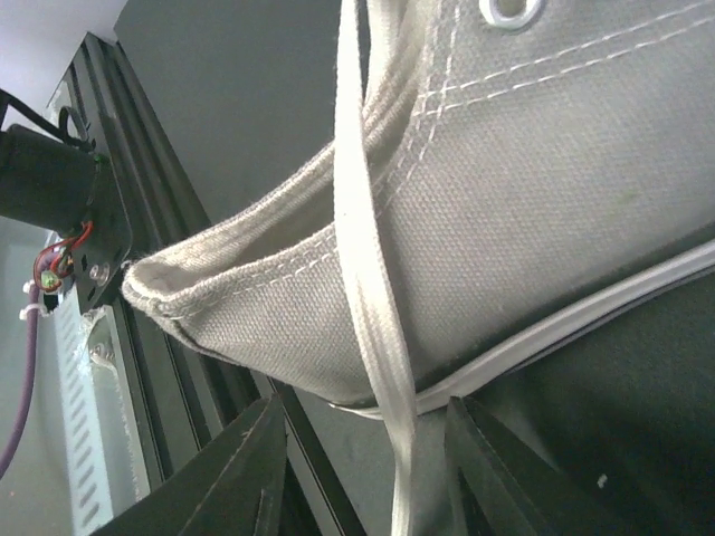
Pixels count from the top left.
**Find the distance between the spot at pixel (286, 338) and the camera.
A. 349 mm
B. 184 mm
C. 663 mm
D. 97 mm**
D.

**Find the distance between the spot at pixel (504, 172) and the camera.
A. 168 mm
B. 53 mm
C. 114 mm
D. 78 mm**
D.

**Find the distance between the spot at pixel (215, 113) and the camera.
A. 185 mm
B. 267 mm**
B.

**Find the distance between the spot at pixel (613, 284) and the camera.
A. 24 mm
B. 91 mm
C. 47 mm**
B.

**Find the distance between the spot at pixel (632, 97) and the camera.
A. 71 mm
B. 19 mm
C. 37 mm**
A.

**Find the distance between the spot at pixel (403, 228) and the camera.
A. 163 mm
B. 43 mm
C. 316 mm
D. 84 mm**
D.

